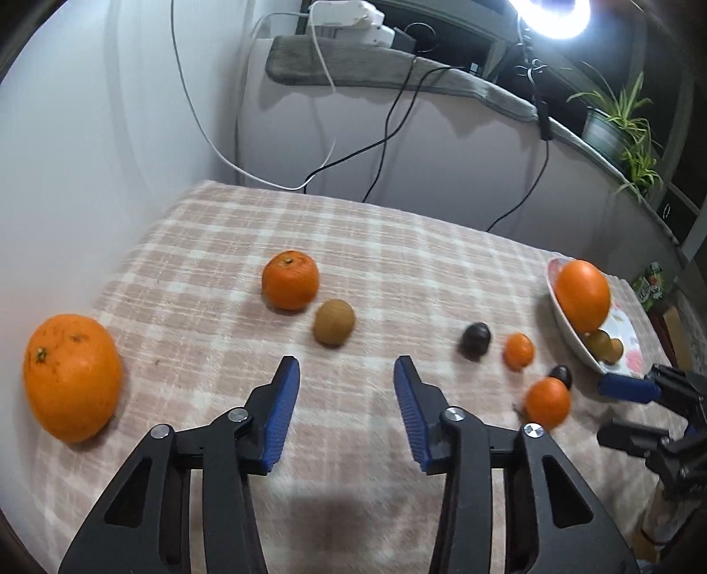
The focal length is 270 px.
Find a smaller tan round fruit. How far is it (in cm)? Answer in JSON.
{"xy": [335, 319], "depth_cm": 15.9}
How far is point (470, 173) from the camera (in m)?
0.408
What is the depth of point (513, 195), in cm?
42.7
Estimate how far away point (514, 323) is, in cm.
21.1
